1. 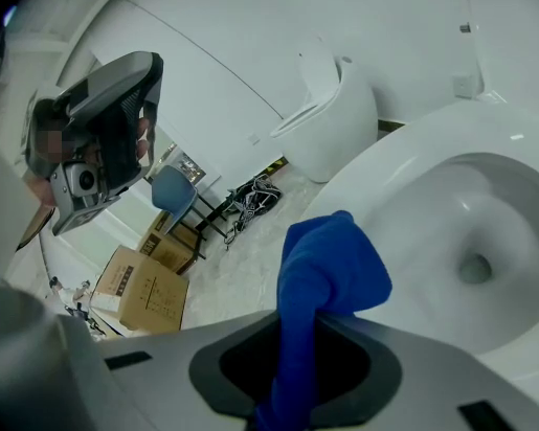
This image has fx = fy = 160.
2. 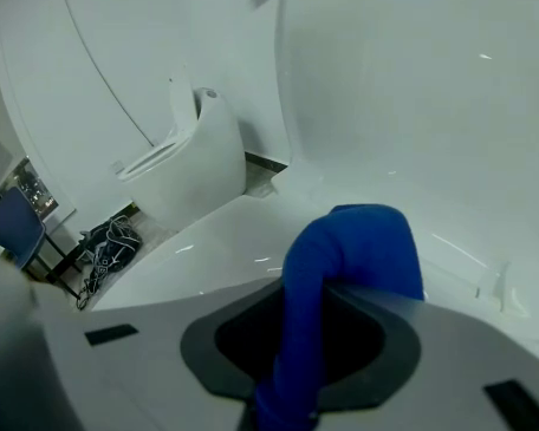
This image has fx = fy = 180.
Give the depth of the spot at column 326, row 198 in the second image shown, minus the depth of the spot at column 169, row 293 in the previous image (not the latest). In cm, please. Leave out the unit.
-95.3
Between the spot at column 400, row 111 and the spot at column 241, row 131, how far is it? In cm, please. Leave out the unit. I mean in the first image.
133.1
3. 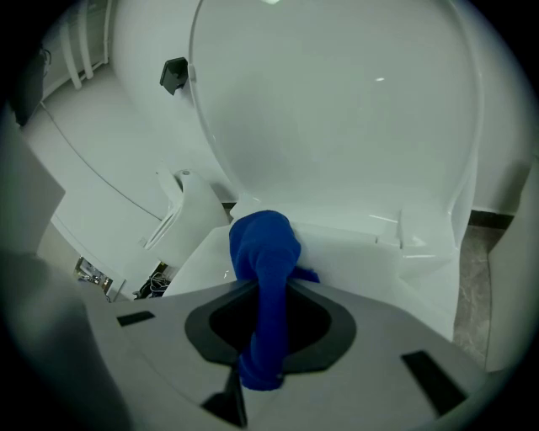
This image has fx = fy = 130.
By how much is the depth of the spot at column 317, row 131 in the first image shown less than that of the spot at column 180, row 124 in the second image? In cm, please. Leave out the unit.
15.0
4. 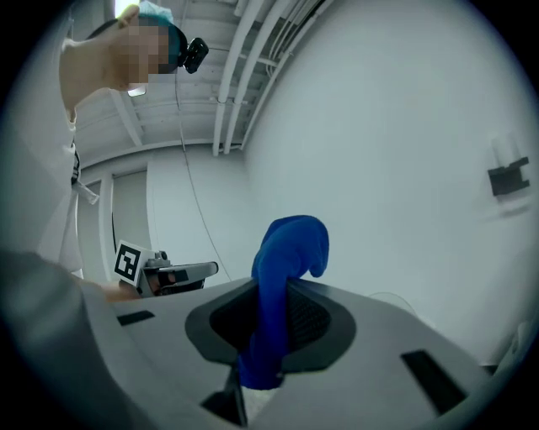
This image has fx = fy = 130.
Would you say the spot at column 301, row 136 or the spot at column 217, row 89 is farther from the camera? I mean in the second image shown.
spot at column 217, row 89
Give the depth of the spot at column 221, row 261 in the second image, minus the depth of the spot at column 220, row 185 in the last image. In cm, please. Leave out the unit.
-162.9
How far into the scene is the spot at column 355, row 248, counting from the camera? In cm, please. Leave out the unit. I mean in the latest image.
66.4
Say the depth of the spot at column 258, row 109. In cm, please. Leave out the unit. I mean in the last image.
126.3
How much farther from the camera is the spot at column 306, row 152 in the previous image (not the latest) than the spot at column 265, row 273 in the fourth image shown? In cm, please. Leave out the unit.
4.4
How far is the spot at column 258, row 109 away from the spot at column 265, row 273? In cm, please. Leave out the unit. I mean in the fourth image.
178.2
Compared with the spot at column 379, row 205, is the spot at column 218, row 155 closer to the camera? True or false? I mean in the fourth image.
False
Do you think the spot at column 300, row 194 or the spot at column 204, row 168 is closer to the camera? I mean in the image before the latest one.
spot at column 300, row 194
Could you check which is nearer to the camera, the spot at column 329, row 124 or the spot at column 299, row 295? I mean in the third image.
spot at column 299, row 295
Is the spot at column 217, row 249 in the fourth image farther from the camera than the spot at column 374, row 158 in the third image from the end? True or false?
True
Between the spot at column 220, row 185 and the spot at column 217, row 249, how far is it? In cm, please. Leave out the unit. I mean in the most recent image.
95.5
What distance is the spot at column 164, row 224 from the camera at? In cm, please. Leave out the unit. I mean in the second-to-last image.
79.0
